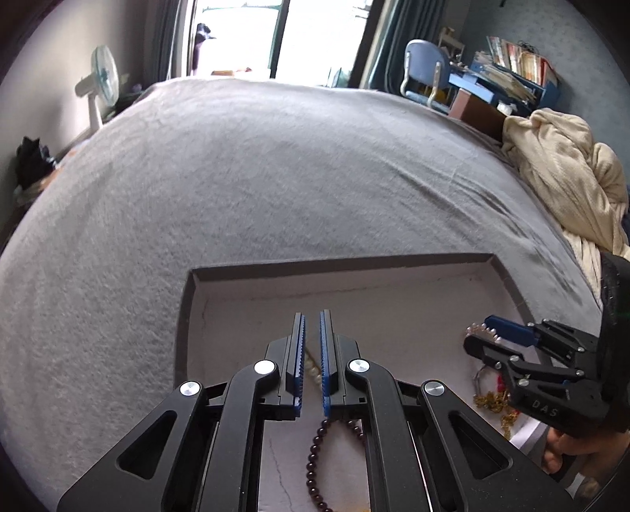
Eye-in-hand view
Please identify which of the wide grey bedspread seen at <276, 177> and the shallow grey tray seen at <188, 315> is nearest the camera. the shallow grey tray
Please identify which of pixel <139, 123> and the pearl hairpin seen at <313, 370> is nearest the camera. the pearl hairpin seen at <313, 370>
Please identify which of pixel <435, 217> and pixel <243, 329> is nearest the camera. pixel <243, 329>
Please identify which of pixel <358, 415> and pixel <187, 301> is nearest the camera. pixel <358, 415>
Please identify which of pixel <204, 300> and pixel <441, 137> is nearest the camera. pixel <204, 300>
